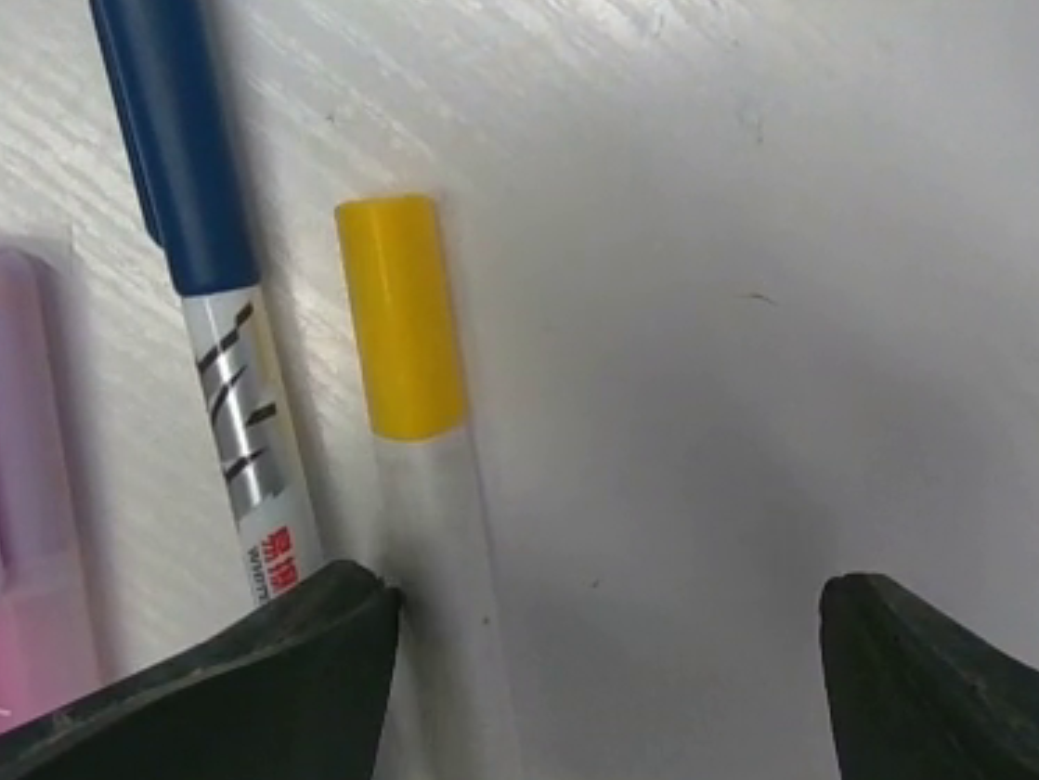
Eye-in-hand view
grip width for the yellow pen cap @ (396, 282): 13 mm
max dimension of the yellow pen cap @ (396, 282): 30 mm
